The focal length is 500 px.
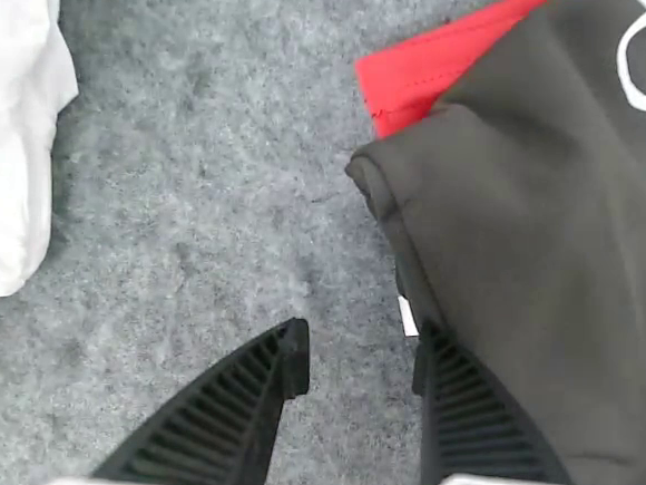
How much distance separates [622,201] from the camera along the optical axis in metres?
0.13

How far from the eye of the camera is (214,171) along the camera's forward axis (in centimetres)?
18.6

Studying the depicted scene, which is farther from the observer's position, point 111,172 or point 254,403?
point 111,172

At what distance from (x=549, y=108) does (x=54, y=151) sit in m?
0.16

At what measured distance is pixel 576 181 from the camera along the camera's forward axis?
0.405ft

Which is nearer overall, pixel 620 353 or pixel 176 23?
pixel 620 353

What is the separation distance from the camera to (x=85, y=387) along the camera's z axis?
191 millimetres

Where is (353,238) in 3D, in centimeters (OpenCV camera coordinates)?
(1.2, -0.2, 18.9)

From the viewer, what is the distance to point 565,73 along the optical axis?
12.5 cm

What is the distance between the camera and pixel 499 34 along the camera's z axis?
14.6 centimetres

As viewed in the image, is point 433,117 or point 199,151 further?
point 199,151

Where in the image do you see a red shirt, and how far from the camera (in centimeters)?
(444,51), 15.2 centimeters

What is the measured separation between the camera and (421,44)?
155 mm

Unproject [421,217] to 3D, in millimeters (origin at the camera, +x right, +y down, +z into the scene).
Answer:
(24, -6, 121)

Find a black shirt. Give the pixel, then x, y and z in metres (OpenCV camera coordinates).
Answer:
[534, 207], at (0.053, -0.009, 0.124)

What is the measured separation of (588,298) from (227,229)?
4.79 inches

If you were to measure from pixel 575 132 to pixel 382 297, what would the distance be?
92 mm

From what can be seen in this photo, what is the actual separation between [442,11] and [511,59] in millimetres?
64

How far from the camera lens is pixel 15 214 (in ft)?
0.56
